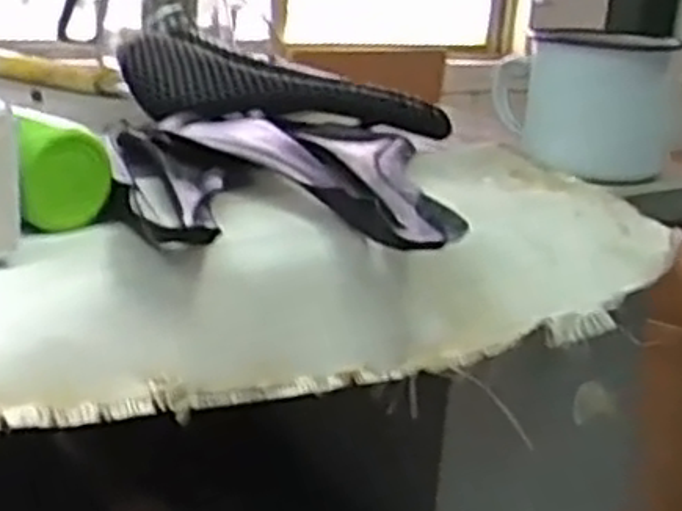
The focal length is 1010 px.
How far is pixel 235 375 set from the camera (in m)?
0.448

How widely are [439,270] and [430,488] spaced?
196 millimetres

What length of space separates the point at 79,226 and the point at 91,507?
299 millimetres

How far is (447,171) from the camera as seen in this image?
2.114ft

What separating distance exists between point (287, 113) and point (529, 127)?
0.173 m

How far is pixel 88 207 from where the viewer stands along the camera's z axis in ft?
1.542

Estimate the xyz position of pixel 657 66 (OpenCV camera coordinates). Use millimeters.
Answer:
(206, -123, 661)

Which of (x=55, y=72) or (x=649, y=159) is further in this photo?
(x=55, y=72)

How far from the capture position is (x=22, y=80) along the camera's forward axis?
0.861 meters

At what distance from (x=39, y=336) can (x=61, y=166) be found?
0.303ft

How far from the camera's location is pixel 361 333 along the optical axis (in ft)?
1.601

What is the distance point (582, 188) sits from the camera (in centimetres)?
64.0

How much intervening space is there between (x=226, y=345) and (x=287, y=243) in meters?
0.061

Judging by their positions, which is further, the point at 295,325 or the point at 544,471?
the point at 544,471

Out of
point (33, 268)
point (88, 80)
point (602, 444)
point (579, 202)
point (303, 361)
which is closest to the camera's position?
point (33, 268)

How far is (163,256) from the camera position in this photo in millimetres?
451

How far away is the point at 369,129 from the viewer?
70.5 cm

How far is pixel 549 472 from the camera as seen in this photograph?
0.733 m

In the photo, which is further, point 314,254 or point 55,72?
point 55,72

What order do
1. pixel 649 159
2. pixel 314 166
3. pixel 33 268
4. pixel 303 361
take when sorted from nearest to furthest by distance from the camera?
pixel 33 268 < pixel 303 361 < pixel 314 166 < pixel 649 159

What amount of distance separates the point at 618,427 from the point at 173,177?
0.406 m

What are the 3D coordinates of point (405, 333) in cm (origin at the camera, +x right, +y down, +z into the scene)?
(3.1, 3.8, 50.4)

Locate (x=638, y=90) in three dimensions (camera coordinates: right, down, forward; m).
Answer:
(0.196, -0.109, 0.670)
